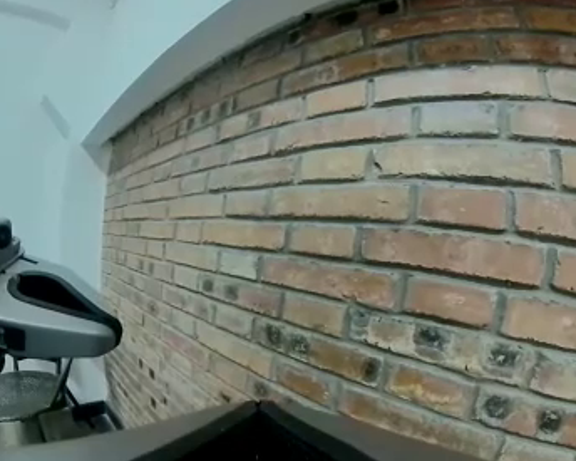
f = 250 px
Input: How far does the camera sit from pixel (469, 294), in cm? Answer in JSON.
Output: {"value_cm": 27.3}
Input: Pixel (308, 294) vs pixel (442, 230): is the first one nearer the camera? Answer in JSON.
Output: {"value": false}
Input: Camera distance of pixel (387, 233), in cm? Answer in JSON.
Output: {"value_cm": 34.3}
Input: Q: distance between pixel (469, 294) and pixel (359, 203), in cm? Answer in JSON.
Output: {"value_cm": 19.0}
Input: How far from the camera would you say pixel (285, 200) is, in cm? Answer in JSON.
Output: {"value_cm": 44.7}
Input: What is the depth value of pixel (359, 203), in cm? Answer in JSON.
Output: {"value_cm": 37.1}
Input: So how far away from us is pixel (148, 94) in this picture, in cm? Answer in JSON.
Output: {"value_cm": 68.2}
